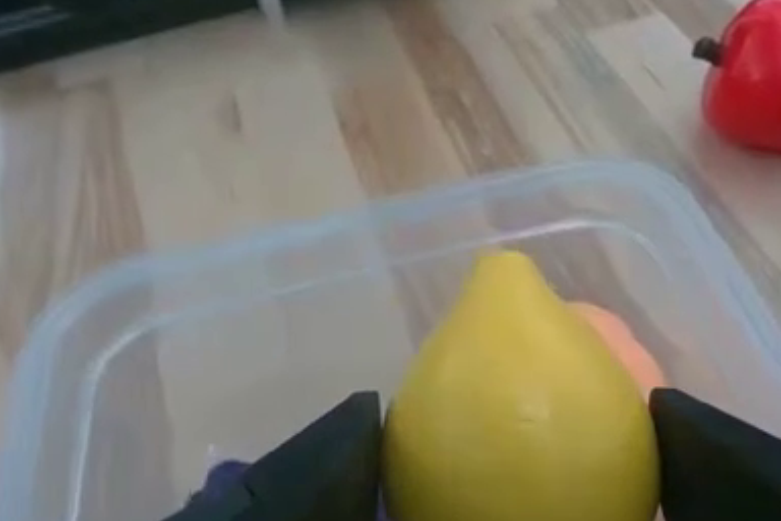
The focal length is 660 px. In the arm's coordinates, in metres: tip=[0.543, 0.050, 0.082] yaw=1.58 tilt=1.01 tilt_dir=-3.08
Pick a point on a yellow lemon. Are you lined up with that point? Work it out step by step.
Yellow lemon: at (517, 465)
Where the gripper would land if lowered vertically: (519, 413)
Offset right in the picture ≈ -0.001 m
Offset up in the picture ≈ -0.016 m
Picture right, in the arm's axes = (cos(yaw), sin(yaw)) = (cos(1.58), sin(1.58)) = (-0.009, 1.000)
Picture up, in the arm's axes = (-sin(yaw), cos(yaw)) = (-1.000, -0.009)
Move = offset right × picture right + offset up × picture up = -0.001 × (-0.009, 1.000) + (-0.016) × (-1.000, -0.009) = (0.016, -0.001) m
Goal = tip + move = (0.543, 0.050) + (0.016, -0.001) = (0.559, 0.049) m
Distance to move = √(0.016² + (-0.001)²) = 0.016 m
Lined up (within 0.02 m)? 0.016 < 0.02, so yes
